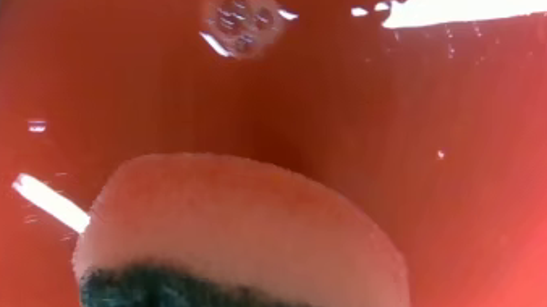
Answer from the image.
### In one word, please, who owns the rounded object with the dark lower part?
Unknown

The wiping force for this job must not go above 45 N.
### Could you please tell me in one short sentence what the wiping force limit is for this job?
The wiping force limit is 45 N.

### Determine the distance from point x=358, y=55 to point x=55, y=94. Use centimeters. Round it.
6

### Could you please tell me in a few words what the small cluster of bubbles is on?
On the glossy red surface

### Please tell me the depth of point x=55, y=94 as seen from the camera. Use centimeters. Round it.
11

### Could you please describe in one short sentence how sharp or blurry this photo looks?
The photo looks soft and rather blurry.

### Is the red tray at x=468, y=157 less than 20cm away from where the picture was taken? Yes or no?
yes

